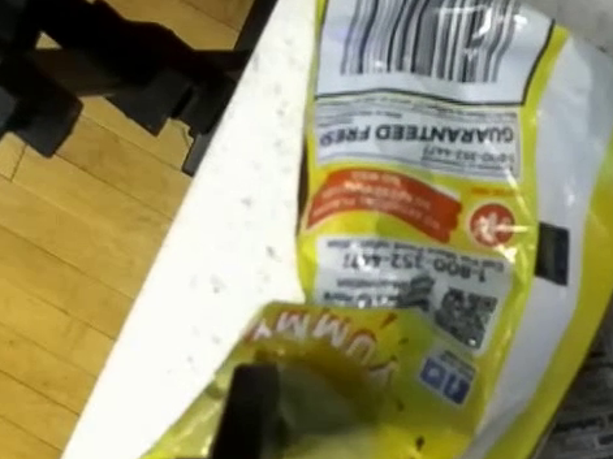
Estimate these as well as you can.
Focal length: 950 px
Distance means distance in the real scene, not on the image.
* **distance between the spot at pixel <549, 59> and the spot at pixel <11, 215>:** 112.0 cm.
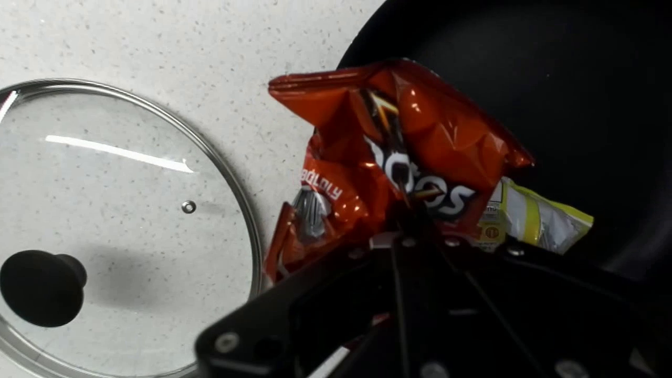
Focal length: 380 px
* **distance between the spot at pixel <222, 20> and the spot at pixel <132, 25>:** 6.7 cm.
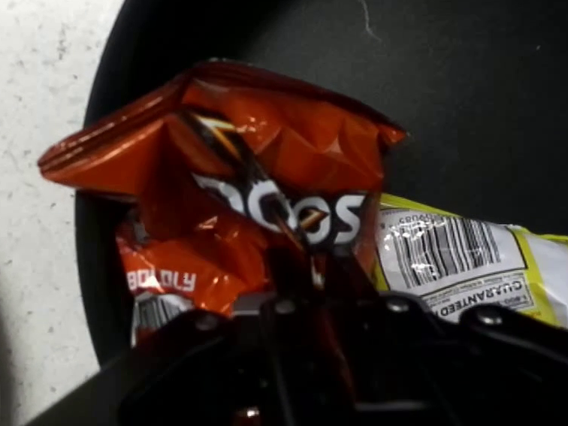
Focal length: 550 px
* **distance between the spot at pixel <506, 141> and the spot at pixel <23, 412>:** 22.3 cm.
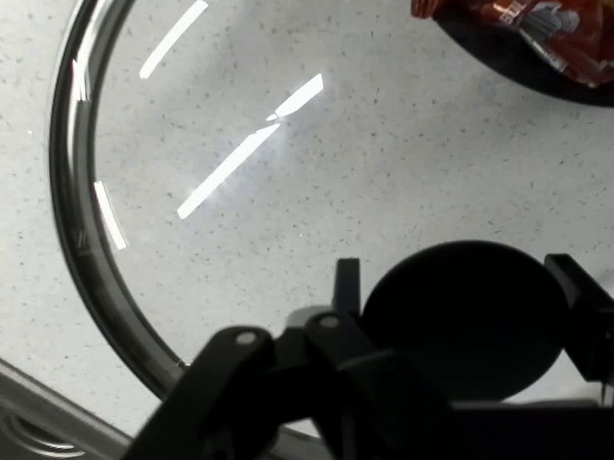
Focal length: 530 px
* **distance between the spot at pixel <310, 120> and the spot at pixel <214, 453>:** 23.8 cm.
